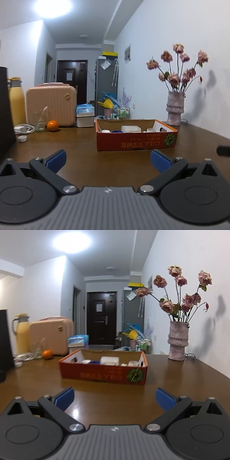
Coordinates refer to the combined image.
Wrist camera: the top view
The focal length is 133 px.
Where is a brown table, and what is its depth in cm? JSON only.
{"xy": [77, 152], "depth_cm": 44.4}
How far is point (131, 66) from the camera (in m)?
2.33
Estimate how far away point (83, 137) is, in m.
0.59
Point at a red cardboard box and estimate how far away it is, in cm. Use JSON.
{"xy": [136, 141], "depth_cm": 46.9}
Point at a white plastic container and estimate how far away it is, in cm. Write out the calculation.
Pixel: (130, 128)
Endpoints: (120, 129), (141, 129)
Apparent span = 141 - 120 = 21 px
True span: about 9.7 cm
Distance = focal length * true span / apparent span = 133 * 9.7 / 21 = 61.4 cm
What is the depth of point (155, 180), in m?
0.07
